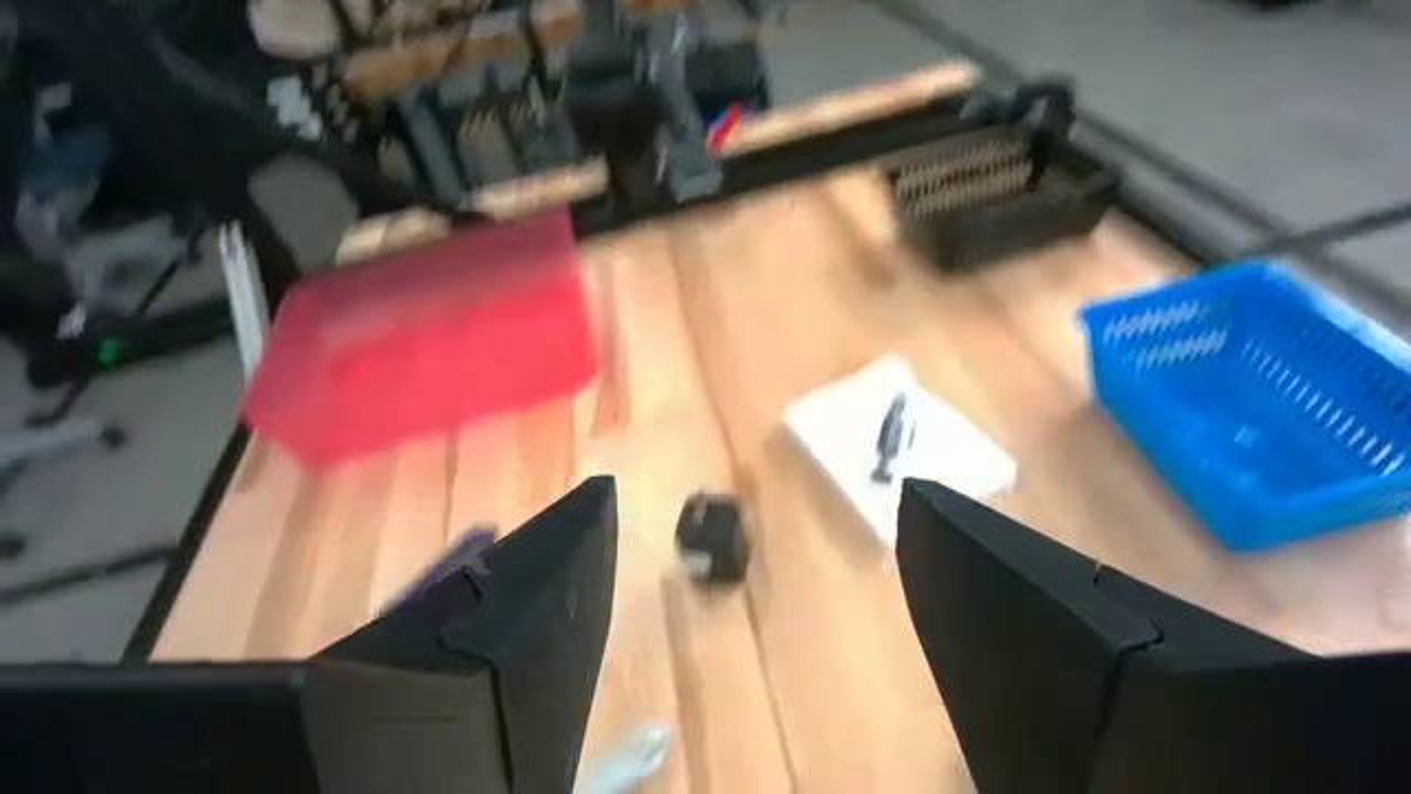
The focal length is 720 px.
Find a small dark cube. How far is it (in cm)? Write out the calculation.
Position in the image: (713, 543)
Edge pixels: (713, 495), (713, 581)
Span in pixels = 581 - 495 = 86 px
Physical span: about 4.5 cm
Depth = focal length * physical span / span in pixels = 720 * 4.5 / 86 = 37.7 cm
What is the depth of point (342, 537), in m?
0.479
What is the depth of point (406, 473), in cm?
51.3
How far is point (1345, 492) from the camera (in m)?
0.312
